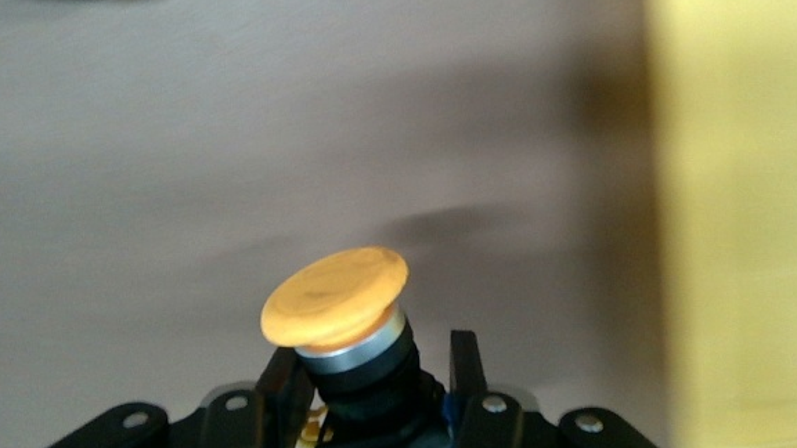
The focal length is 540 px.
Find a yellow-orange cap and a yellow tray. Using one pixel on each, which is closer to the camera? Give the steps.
Yellow-orange cap: at (336, 296), depth ≈ 13.6 cm
Yellow tray: at (763, 180), depth ≈ 19.5 cm
Depths: 13.6 < 19.5
Closer to the camera: yellow-orange cap
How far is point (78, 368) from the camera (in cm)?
22.1
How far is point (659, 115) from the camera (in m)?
0.19
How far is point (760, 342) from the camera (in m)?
0.21
